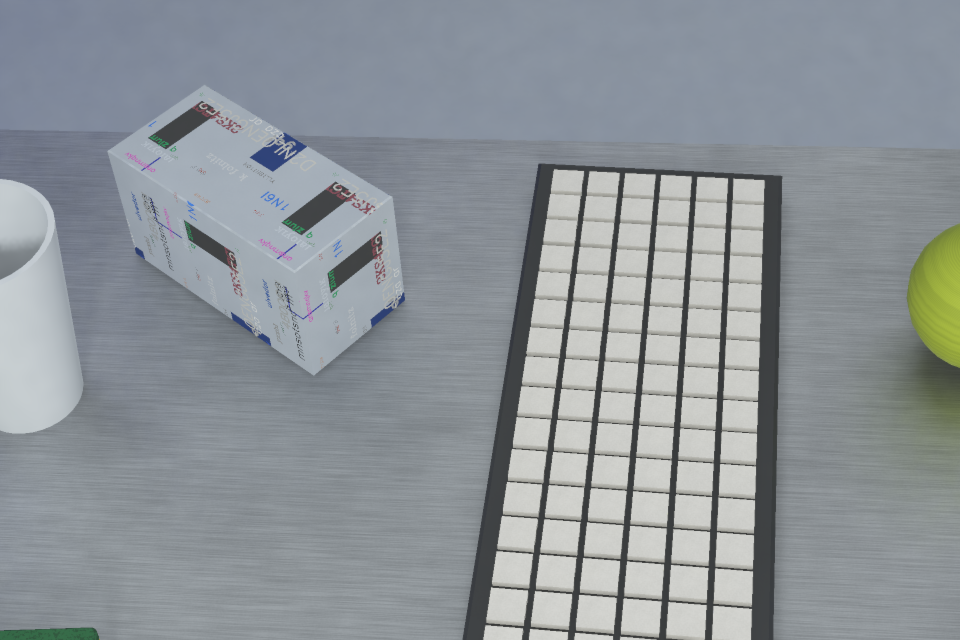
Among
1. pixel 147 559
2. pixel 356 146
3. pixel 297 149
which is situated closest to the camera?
pixel 147 559

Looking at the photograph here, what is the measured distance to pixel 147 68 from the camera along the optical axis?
2.324 m

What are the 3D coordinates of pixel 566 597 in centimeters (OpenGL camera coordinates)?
(3.7, -11.9, -73.6)

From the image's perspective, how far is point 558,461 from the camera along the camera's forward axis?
0.785m

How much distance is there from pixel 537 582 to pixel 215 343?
22.7 centimetres

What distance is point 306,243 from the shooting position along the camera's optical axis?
0.808 metres

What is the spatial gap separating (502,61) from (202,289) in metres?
1.462

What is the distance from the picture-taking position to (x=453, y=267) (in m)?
0.896

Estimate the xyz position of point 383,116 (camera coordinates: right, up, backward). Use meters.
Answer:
(-0.125, 0.264, -2.232)

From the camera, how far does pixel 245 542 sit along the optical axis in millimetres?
785

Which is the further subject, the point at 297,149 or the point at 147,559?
the point at 297,149

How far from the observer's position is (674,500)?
2.529 feet

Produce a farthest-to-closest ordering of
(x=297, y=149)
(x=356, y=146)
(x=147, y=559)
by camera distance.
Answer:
(x=356, y=146) > (x=297, y=149) > (x=147, y=559)

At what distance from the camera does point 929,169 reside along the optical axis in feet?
3.045

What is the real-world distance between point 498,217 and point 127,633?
0.302m

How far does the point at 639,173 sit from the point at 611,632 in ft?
0.937

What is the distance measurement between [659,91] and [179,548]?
61.13 inches

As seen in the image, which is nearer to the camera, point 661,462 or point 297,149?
point 661,462

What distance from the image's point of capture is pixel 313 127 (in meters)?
2.225

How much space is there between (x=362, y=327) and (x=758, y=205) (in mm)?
215

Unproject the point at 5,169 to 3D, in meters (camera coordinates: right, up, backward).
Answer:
(-0.266, 0.084, -0.967)

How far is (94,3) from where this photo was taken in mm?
2429
